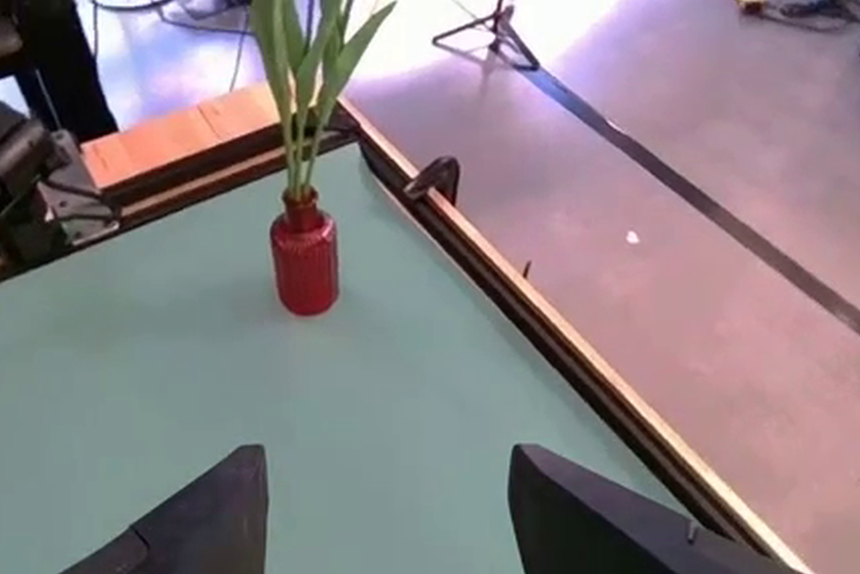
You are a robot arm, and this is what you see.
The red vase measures 6 centimeters across.
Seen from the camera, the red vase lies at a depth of 56 centimeters.
